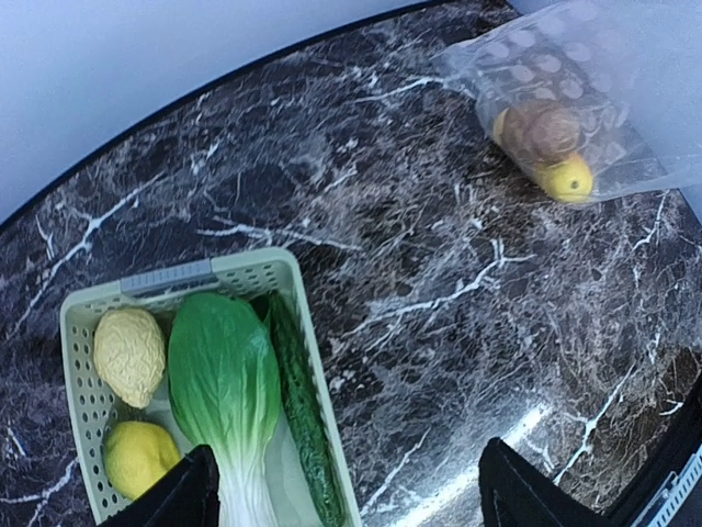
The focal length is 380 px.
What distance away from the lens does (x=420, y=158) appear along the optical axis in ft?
1.34

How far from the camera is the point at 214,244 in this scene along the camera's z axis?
36.5 centimetres

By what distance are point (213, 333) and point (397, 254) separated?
19.5 centimetres

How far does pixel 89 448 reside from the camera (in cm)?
23.3

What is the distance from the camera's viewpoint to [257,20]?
400mm

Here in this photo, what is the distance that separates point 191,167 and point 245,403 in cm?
26.4

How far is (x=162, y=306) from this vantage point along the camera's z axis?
0.32 metres

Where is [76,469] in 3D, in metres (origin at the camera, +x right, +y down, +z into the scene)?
(-0.278, 0.214, 0.285)

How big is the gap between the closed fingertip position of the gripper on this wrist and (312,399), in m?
0.21

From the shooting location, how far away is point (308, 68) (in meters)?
0.44

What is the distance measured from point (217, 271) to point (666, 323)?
54.4 centimetres

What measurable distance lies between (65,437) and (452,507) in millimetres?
403

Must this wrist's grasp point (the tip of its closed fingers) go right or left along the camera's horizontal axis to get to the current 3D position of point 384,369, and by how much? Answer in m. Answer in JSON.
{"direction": "right", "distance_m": 0.037}

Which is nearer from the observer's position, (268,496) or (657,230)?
(268,496)

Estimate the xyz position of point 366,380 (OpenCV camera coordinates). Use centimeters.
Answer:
(2.3, 10.6, 33.6)

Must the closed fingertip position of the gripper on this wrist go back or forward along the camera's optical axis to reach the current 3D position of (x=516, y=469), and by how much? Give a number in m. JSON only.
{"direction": "back", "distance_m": 0.021}

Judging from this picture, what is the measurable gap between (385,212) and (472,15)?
1.358 ft

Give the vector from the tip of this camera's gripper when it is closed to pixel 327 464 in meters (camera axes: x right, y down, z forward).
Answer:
(-0.014, 0.102, 0.174)

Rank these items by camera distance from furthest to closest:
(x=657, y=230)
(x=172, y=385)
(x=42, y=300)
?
(x=657, y=230)
(x=42, y=300)
(x=172, y=385)

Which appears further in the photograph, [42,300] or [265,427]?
[42,300]

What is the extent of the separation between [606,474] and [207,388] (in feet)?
1.43

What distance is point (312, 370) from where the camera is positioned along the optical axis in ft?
0.88

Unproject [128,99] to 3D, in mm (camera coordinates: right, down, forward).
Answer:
(-261, -203, 381)

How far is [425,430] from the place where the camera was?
32.5cm

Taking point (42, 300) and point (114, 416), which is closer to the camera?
point (114, 416)

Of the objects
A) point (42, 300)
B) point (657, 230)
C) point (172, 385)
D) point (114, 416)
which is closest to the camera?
point (172, 385)

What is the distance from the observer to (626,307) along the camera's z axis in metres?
0.37
